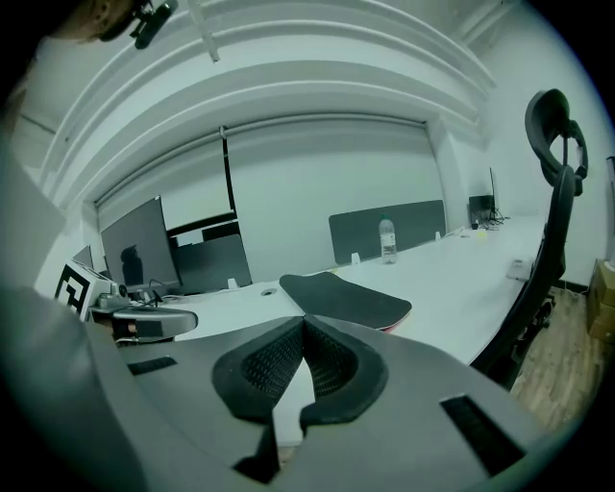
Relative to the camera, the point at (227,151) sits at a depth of 83.9 cm.
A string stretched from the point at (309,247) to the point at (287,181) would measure 45.5 cm.
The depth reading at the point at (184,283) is 60.5 cm.
